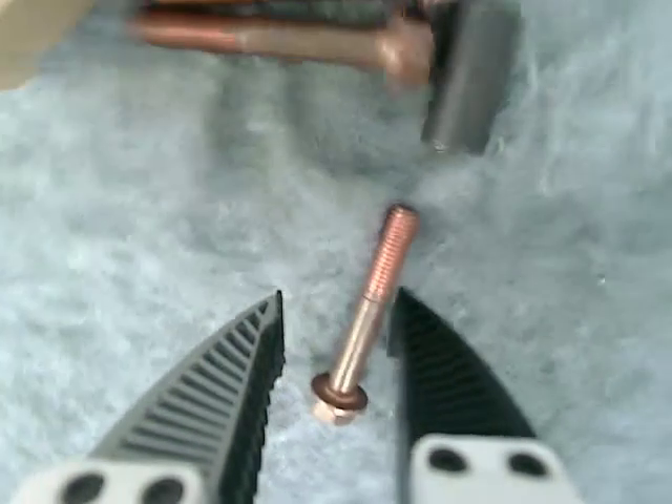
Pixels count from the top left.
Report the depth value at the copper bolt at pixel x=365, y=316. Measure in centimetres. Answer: 15.4 centimetres
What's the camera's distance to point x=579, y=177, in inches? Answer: 5.5 inches
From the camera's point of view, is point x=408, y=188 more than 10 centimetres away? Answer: Yes
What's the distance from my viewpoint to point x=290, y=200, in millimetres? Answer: 152 millimetres
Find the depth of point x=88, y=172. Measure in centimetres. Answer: 15.5 centimetres
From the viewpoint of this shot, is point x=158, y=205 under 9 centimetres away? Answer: No
